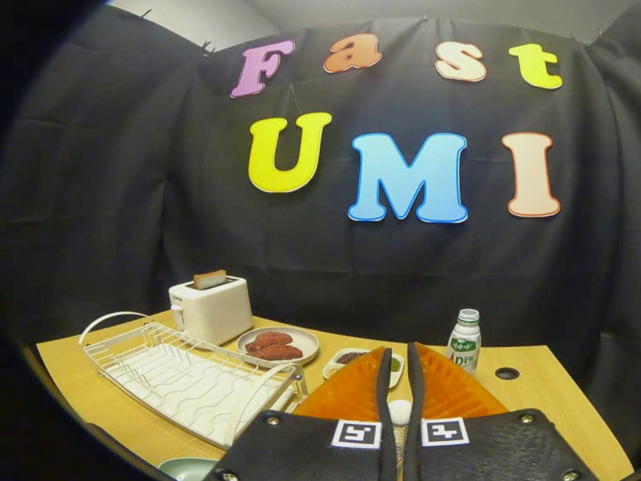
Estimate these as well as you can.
- Point to the white toaster, then give the depth in centimetres. (Use "can't see it" if it's out of view.)
- column 212, row 306, 62 cm
- How far does the spot at pixel column 178, row 214 sit from the spot at pixel column 551, row 287? No need to be exact.
- 132 cm
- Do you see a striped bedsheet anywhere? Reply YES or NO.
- NO
- distance camera the small white bottle
No need to be exact. (Use "can't see it" if it's out of view.)
- 39 cm
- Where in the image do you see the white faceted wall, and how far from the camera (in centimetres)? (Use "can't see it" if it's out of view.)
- can't see it
- Roughly how far is the wooden table near column 557, row 405 from the spot at pixel column 515, row 377 in the actual scene? No need to be exact. (Use "can't see it" if it's out of view.)
- 14 cm
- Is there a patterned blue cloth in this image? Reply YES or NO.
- NO
